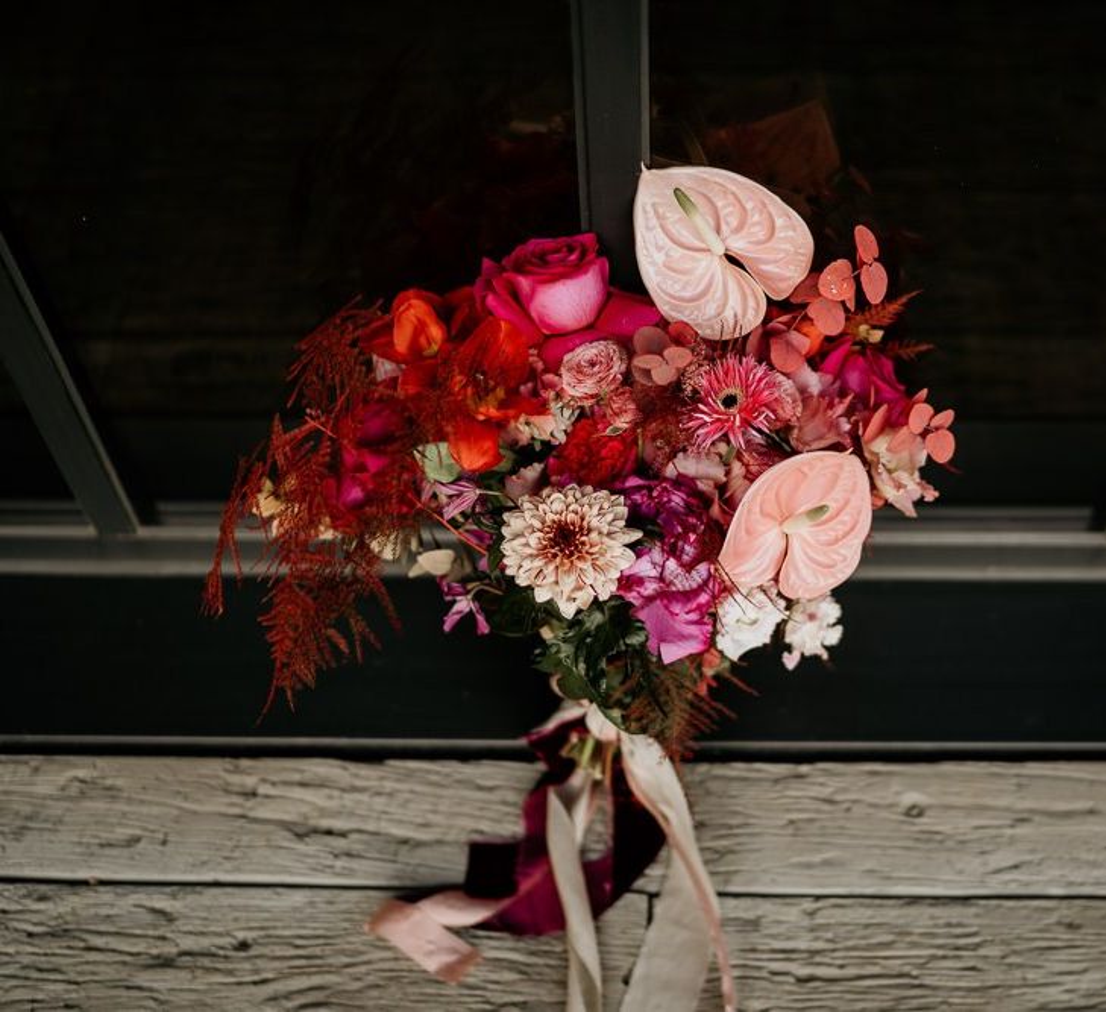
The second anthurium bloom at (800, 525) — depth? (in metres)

1.15

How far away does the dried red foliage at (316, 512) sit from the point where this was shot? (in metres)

1.22

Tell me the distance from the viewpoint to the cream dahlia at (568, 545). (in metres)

1.13

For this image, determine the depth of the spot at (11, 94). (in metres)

1.33

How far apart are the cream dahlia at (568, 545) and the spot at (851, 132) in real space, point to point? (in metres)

0.41

